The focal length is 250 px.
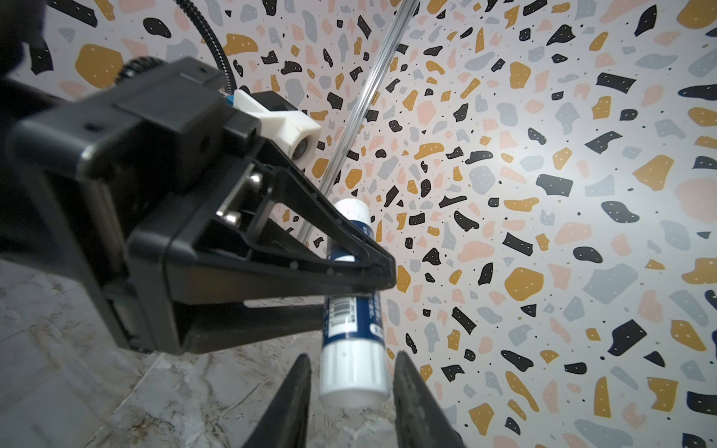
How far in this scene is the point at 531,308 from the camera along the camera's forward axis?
0.477m

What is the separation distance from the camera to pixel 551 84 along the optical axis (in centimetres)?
52.1

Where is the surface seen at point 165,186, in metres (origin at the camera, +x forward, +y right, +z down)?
(0.072, -0.054, -0.009)

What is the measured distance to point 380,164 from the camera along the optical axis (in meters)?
0.738

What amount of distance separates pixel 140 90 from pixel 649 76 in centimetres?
71.2

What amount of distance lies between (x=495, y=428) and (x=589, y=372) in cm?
19.1

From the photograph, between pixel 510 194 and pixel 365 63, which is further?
pixel 365 63

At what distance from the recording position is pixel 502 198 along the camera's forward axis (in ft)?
1.766

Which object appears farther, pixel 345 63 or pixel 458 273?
pixel 345 63

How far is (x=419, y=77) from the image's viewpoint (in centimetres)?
70.5

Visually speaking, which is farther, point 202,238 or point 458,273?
point 458,273

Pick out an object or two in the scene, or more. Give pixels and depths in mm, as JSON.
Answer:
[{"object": "raised glue stick", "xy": [351, 322], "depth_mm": 95}]

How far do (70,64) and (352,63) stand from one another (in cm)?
58.7

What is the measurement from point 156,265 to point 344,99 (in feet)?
2.550

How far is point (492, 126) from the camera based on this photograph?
0.576 m

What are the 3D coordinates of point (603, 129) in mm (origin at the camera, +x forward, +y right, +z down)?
(462, 460, -158)

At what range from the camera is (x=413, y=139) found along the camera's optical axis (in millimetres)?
687

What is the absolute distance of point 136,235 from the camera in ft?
0.205
